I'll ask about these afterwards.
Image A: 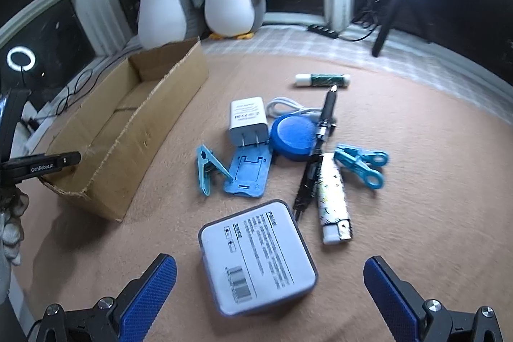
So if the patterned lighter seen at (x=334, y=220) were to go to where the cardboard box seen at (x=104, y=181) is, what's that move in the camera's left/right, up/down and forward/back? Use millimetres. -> 193 left, 31 up and 6 back
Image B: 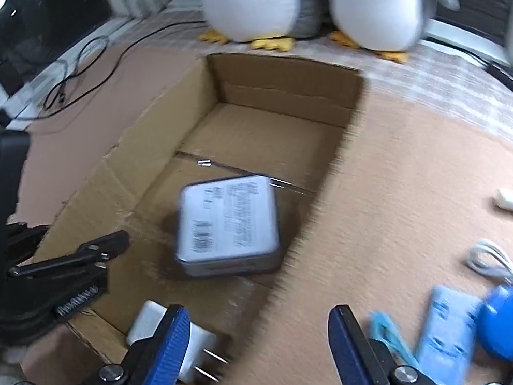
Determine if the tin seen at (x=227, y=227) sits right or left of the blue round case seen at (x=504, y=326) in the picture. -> left
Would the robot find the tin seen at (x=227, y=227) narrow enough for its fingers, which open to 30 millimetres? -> No
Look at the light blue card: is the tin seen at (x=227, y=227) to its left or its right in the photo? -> left
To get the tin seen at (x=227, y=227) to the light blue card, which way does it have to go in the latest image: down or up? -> down
